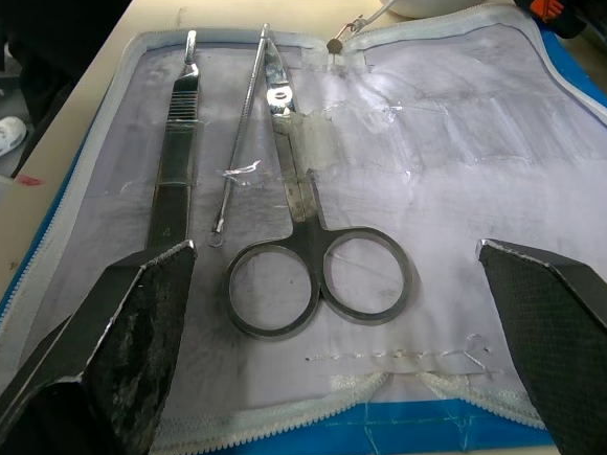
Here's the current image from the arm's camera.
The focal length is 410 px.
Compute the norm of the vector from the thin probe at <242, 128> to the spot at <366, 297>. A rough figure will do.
7 cm.
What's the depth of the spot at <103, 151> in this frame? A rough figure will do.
12 cm.
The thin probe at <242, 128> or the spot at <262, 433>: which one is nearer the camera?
The spot at <262, 433>.
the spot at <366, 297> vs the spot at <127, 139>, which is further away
The spot at <127, 139>.
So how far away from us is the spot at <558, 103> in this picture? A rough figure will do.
14 cm.
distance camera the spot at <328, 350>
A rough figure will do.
8 cm.
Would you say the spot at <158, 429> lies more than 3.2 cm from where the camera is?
Yep.
